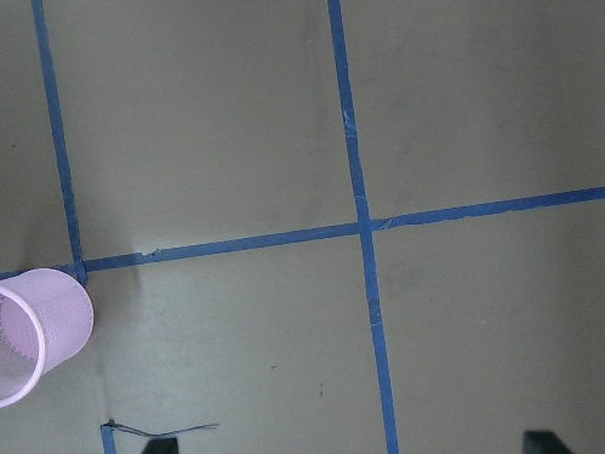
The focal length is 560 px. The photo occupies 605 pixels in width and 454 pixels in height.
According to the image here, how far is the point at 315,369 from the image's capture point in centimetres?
47.5

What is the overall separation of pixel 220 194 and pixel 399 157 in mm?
151

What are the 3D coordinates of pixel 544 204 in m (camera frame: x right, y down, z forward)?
(0.200, -0.018, 0.464)

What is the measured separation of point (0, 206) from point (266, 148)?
226 millimetres

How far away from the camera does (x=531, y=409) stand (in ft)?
1.559

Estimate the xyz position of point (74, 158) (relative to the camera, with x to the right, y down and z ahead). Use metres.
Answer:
(-0.187, -0.056, 0.465)

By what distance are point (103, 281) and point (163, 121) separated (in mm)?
141

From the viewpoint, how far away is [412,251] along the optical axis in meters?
0.468

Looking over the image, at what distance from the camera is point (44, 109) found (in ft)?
1.517

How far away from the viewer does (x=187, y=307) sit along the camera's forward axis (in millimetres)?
472

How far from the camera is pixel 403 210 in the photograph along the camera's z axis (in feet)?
1.528

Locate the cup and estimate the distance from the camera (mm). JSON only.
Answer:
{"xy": [4, 335], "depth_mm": 453}

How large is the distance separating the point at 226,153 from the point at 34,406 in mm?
271

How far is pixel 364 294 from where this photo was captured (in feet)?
1.543

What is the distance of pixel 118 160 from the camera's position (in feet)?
1.525
